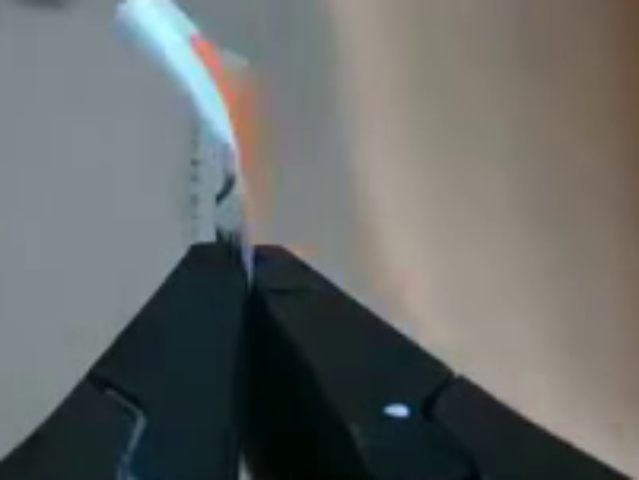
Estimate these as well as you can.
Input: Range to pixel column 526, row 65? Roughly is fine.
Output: about 28 centimeters
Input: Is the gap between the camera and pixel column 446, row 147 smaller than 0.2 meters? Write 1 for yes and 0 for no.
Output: 0
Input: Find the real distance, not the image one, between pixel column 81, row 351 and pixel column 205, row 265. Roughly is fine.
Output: about 20 centimeters
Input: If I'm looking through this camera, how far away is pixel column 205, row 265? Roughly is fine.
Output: about 10 centimeters
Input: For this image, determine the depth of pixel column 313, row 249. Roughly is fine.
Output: about 29 centimeters
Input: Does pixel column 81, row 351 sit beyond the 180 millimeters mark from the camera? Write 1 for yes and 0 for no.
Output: 1
